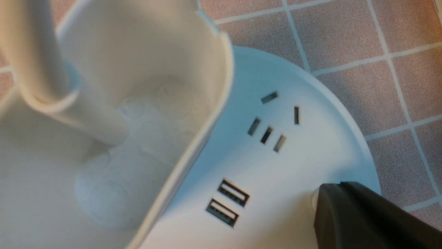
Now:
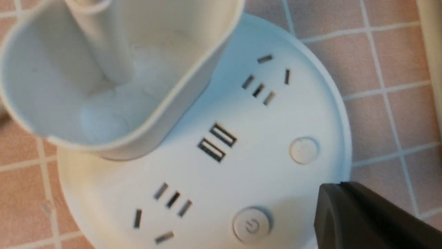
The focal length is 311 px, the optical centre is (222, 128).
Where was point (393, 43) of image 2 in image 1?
[417, 69]
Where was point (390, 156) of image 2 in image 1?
[425, 201]
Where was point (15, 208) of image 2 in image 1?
out of view
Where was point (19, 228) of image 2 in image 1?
out of view
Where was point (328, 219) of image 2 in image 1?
on the gripper
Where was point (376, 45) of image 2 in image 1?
[399, 73]
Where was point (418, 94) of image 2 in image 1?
out of view
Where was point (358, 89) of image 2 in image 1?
[382, 126]
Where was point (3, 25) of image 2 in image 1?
out of view
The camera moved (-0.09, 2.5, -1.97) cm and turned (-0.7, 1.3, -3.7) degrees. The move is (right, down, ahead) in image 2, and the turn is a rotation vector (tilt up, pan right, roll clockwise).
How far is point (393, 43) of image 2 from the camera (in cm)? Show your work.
Same point in image 1: (417, 69)
Lens distortion: small
With the camera's turn undone = (417, 69) rotated by (0.7, -1.3, 3.7) degrees = (411, 78)
Disparity in y = 78 - 43 = 35 px
Pixels from centre = 78 - 128 = -50 px
Depth = (focal length × move down - pixels from centre × move ahead) / disparity = (311 × 2.5 - (-50) × (-1.97)) / 35 = (777.5 - 98.5) / 35 = 679 / 35 = 19.4 cm
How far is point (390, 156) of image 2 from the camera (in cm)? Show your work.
Same point in image 1: (425, 201)
Lens distortion: small
With the camera's turn undone = (425, 201) rotated by (0.7, -1.3, 3.7) degrees = (410, 208)
Disparity in y = 208 - 156 = 52 px
Pixels from centre = 208 - 128 = 80 px
Depth = (focal length × move down - pixels from centre × move ahead) / disparity = (311 × 2.5 - 80 × (-1.97)) / 52 = (777.5 - (-157.6)) / 52 = 935.1 / 52 = 18.0 cm
